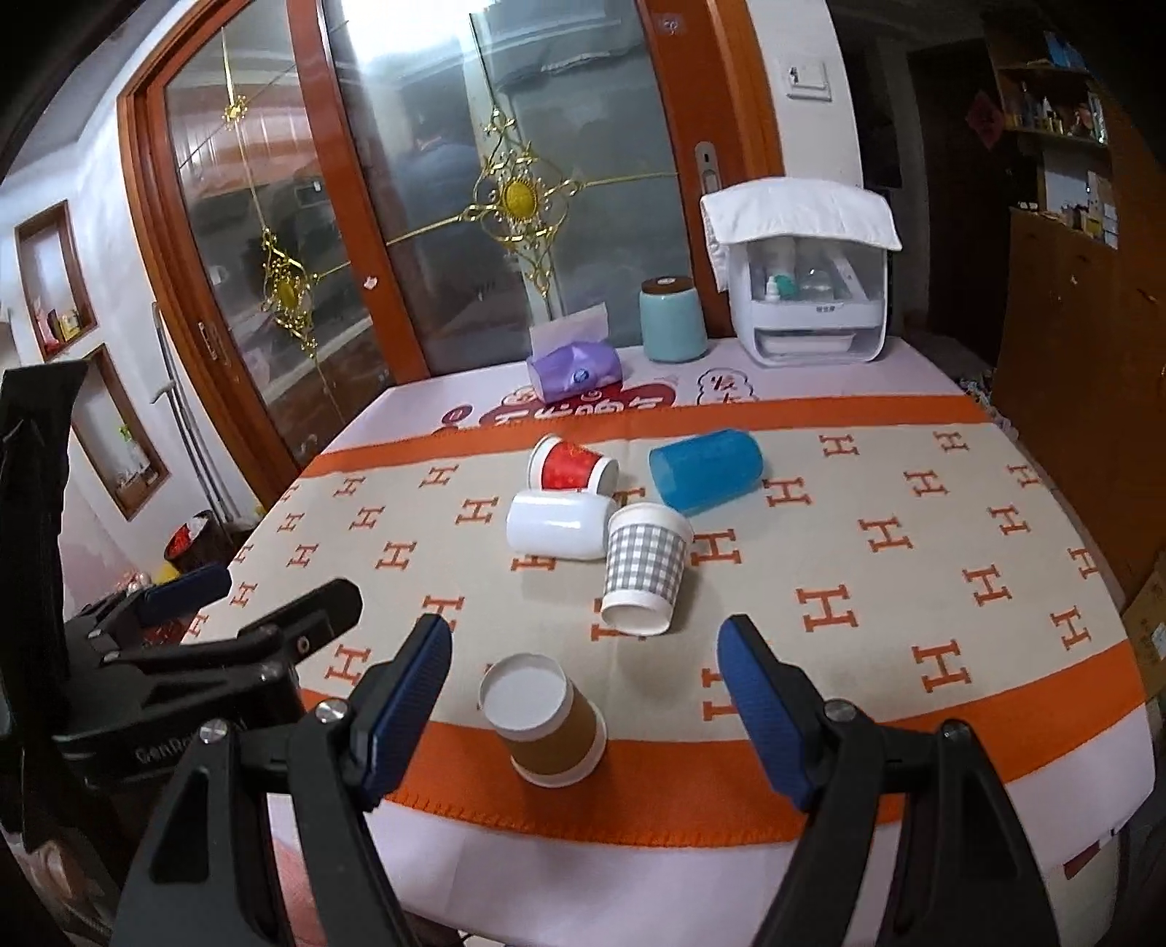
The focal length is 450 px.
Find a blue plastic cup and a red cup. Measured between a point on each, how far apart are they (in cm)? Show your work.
Blue plastic cup: pixel (706, 471), depth: about 41.8 cm
Red cup: pixel (560, 465), depth: about 45.6 cm
Offset in the image plane: about 14.2 cm
Depth offset = 45.6 - 41.8 = 3.8 cm
Distance = sqrt(offset in the image plane^2 + depth offset^2) = sqrt(14.2^2 + 3.8^2) = 14.7 cm
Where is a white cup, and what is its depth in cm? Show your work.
Position in the image: (560, 524)
Edge pixels: (557, 557), (563, 491)
Size in pixels = sqrt((563 - 557)^2 + (557 - 491)^2) = 66 px
Physical size: about 6.1 cm
Depth = focal length * physical size / size in pixels = 450 * 6.1 / 66 = 41.6 cm
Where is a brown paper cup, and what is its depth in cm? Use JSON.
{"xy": [552, 731], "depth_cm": 22.6}
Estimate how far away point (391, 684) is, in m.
0.090
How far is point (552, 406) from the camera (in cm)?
69.3
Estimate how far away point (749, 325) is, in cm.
62.2
